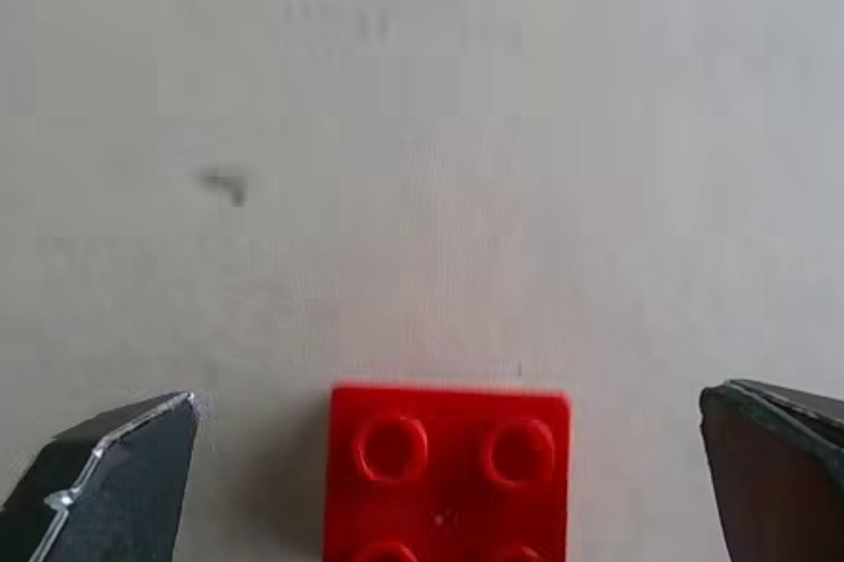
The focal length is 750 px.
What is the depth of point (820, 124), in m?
0.130
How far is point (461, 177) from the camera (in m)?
0.125
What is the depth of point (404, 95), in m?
0.126
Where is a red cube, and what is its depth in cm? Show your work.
Pixel: (448, 509)
Opposite edges: (324, 506), (567, 515)
Size in the image = sqrt((567 - 324)^2 + (515 - 506)^2) = 243 px
True size ≈ 3.0 cm
Distance from the camera = focal length * true size / size in the image = 750 * 3.0 / 243 = 9.3 cm
